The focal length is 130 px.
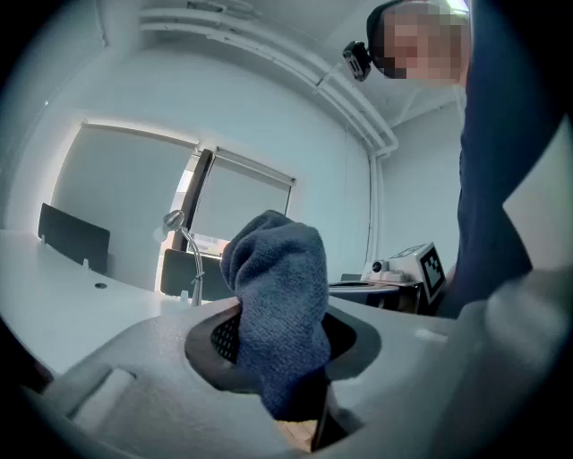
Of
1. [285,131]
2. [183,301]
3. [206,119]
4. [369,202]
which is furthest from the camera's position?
[369,202]

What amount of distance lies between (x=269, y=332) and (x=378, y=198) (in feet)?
6.832

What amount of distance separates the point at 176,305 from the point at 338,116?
2.401 metres

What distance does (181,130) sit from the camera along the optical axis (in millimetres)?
687

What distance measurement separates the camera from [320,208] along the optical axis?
116.4cm

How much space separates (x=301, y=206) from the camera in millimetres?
1058

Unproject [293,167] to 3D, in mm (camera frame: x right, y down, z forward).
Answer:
(59, -498, 1045)

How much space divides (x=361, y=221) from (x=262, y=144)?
4.410 ft

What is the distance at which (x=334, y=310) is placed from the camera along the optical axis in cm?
7.7

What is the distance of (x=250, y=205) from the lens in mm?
1039

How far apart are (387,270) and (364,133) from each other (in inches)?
87.78

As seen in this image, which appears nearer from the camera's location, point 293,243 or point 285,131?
point 293,243

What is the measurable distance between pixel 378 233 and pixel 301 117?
5.340ft

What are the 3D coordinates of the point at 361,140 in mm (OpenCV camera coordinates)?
(1142, -1336, 1683)

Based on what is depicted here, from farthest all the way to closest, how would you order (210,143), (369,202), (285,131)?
1. (369,202)
2. (285,131)
3. (210,143)

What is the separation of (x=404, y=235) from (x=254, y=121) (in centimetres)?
204.7

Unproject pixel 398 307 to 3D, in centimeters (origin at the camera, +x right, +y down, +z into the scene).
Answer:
(13.1, 9.1, 11.6)

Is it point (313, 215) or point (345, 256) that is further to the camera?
point (345, 256)

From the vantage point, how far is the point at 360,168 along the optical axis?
160.2 centimetres

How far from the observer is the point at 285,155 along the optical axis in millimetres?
1012

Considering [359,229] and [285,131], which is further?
[359,229]

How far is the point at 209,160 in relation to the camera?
933 millimetres

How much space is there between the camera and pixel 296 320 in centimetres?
6.8
